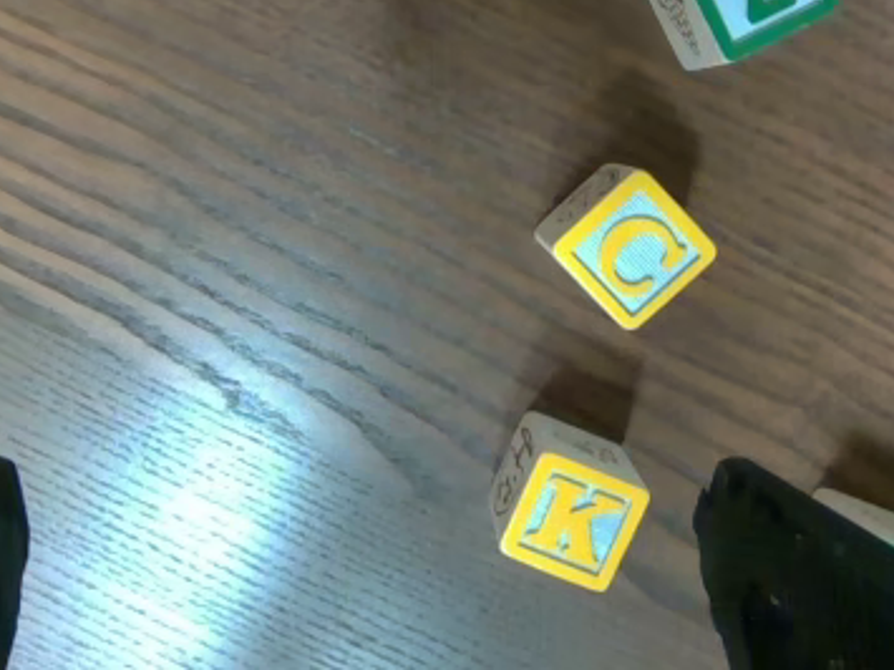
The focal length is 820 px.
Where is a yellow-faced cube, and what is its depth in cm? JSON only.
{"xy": [620, 238], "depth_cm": 19.8}
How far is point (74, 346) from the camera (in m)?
0.241
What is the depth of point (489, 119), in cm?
22.6
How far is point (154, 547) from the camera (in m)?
0.246
